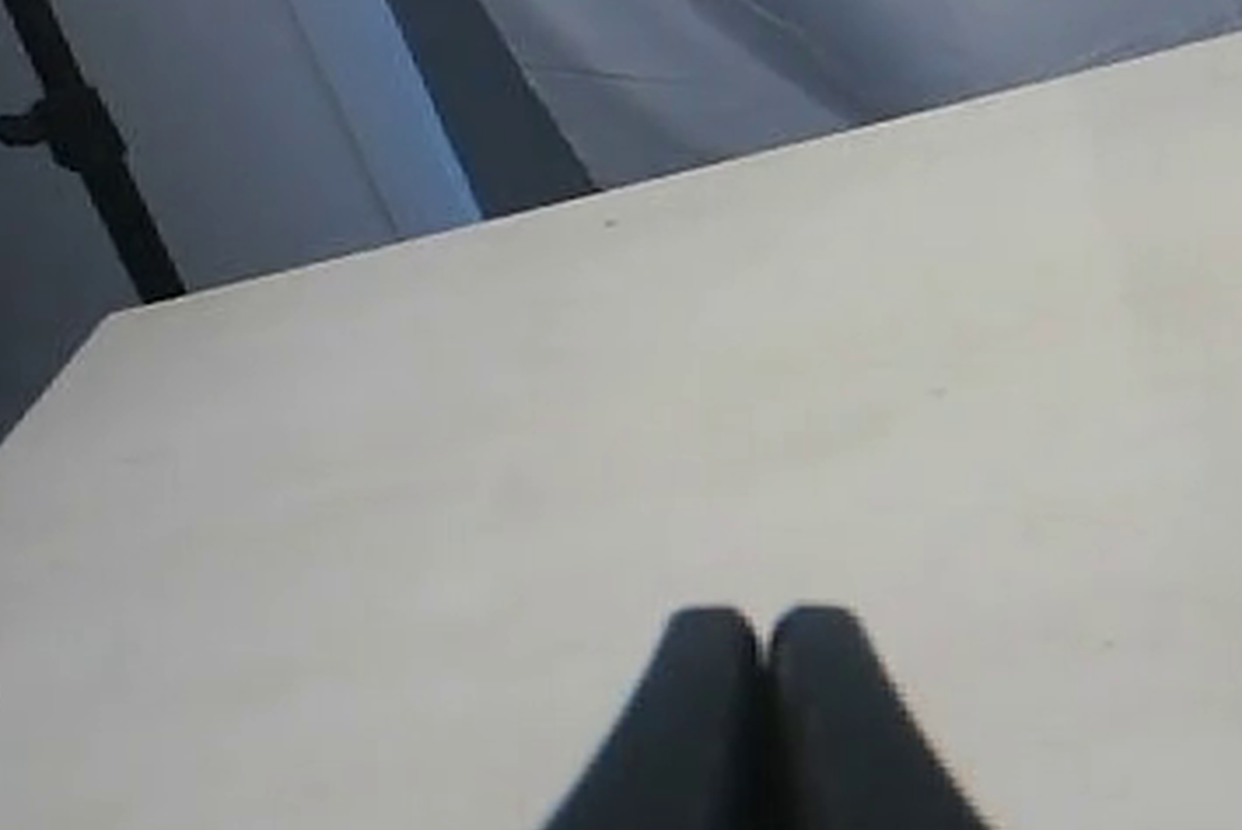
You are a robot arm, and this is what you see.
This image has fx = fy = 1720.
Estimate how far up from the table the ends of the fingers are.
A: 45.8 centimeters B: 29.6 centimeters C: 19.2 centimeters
C
